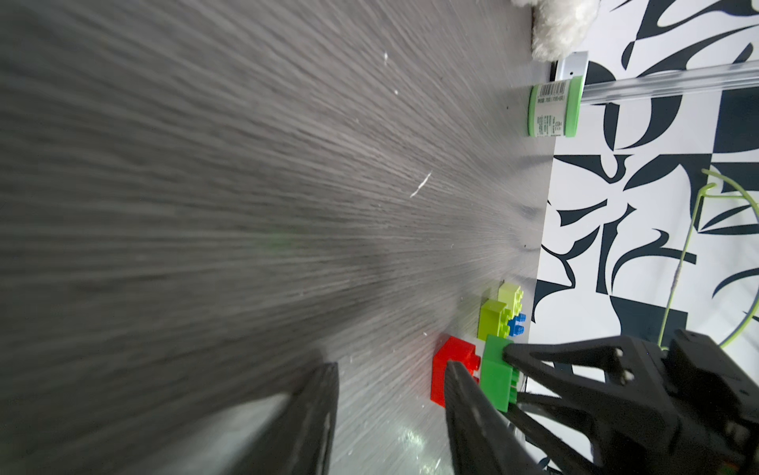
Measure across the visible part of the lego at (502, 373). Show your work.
Real span ~ 2.3 cm
Endpoints: (481, 371), (518, 375)
Span in the image = sqrt((518 - 481)**2 + (375 - 371)**2) = 37 px
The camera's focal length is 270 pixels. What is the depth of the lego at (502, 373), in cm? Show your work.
Depth = focal length * real span / span in the image = 270 * 2.3 / 37 = 16.8 cm
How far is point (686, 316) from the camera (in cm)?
57.7
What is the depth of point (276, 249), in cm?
7.4
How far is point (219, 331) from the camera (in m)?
0.065
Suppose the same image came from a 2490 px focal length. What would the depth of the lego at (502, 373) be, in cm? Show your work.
Depth = focal length * real span / span in the image = 2490 * 2.3 / 37 = 154.8 cm
